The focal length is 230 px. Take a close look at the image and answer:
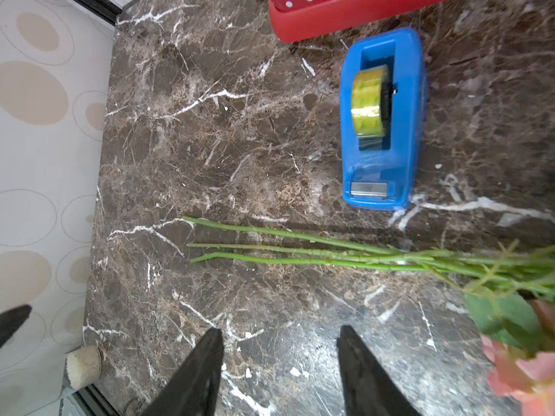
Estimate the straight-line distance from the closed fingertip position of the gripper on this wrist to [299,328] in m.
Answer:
0.157

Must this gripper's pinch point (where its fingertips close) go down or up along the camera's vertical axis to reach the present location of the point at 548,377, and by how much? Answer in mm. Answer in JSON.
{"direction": "down", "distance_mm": 29}

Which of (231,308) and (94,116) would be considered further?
(94,116)

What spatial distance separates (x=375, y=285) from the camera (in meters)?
0.201

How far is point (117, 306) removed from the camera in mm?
430

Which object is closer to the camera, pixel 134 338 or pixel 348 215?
pixel 348 215

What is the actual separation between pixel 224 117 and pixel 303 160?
0.442 ft

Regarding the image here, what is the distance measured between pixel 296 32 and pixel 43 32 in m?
0.553

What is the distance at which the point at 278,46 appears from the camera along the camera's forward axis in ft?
0.883

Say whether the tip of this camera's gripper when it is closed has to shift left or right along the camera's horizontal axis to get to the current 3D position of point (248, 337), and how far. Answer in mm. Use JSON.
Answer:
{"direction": "left", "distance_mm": 35}

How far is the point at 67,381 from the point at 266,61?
74.6cm

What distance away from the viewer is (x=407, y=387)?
0.185 meters

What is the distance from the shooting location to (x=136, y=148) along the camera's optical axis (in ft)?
1.391

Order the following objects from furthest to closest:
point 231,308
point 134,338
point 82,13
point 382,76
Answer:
point 82,13 → point 134,338 → point 231,308 → point 382,76

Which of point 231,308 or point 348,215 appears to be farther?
point 231,308

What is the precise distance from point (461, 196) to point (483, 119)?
54 mm

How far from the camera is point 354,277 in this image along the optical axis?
0.211 meters

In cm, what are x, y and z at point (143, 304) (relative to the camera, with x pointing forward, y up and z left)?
(38.7, -14.9, 22.1)

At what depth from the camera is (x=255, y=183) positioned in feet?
0.909

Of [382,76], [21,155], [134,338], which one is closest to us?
[382,76]

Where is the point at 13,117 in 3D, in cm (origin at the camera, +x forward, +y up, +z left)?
(43.7, 15.7, 49.2)

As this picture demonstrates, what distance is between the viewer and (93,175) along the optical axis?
21.62 inches

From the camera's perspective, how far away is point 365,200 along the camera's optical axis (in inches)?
7.26

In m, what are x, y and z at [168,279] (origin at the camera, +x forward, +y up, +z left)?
(0.355, -0.102, 0.166)

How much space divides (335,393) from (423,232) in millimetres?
157

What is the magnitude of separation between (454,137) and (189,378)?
21.8cm

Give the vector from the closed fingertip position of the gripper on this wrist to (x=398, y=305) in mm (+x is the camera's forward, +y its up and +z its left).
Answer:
(96, -25, -98)
